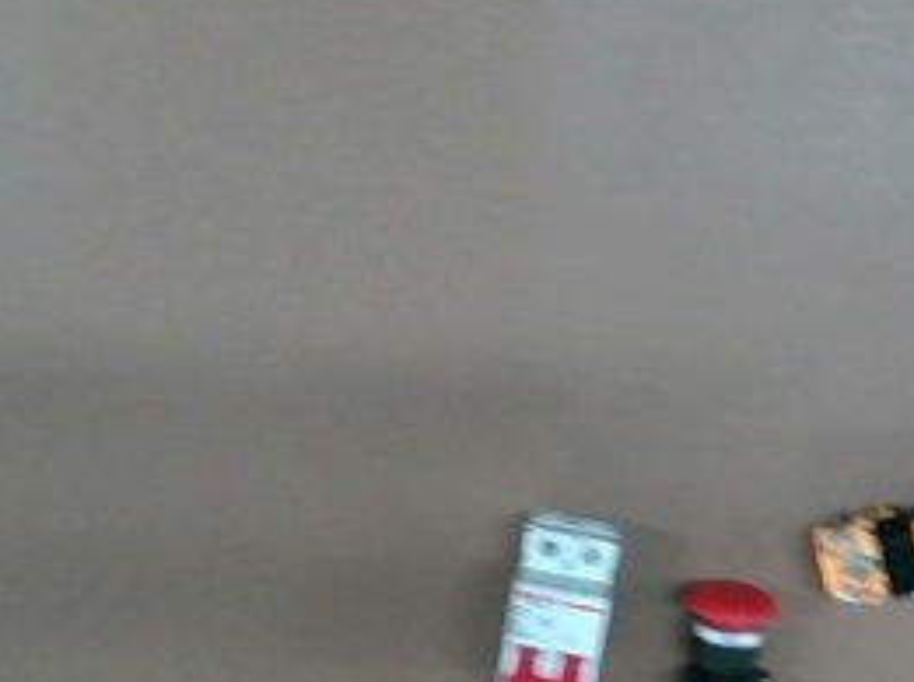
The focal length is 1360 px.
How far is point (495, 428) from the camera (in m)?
0.573
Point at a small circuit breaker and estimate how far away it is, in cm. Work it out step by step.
Location: (562, 613)
Edges: (505, 607), (608, 626)
Size in pixels = sqrt((608 - 505)^2 + (626 - 607)^2) = 105 px
Real size ≈ 4.0 cm
Depth = focal length * real size / size in pixels = 1360 * 4.0 / 105 = 51.8 cm
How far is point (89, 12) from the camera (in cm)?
55.6
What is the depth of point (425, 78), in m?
0.553
